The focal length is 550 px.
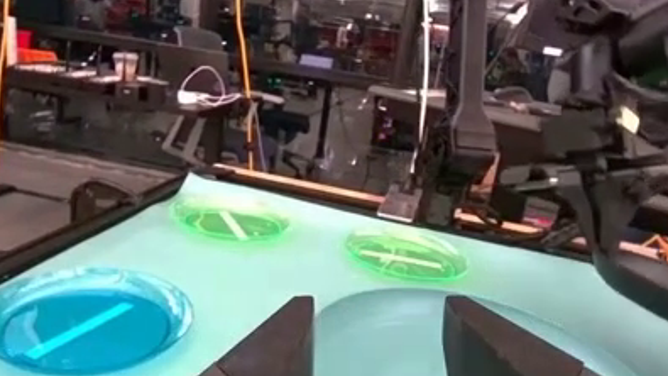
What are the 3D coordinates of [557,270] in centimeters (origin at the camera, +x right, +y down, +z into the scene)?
(28.5, 10.5, 69.6)

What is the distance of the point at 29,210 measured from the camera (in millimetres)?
2486

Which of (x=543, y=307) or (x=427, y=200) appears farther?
(x=427, y=200)

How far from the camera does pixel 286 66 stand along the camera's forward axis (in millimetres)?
3386

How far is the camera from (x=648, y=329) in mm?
574

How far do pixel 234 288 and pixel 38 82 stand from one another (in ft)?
6.023

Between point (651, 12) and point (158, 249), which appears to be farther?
point (158, 249)

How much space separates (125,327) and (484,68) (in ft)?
1.725

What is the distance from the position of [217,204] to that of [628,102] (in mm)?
495

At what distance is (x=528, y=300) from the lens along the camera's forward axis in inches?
23.49

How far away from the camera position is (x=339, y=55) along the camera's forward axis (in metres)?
3.420

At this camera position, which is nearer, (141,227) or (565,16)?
(565,16)

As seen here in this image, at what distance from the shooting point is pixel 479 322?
0.090 metres

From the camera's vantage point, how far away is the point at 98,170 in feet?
10.562

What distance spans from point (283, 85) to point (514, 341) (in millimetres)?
3421

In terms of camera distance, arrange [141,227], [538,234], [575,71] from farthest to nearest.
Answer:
1. [538,234]
2. [141,227]
3. [575,71]

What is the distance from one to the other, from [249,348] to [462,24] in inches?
27.37

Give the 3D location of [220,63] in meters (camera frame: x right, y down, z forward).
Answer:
(-0.459, -0.499, 2.239)

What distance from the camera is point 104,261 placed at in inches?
20.68

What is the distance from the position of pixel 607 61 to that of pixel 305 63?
3.031 m

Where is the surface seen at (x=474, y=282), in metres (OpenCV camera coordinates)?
(0.159, 0.107, 0.619)

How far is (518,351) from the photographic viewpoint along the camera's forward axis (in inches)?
3.11

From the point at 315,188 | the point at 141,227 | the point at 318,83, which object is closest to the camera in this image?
the point at 141,227
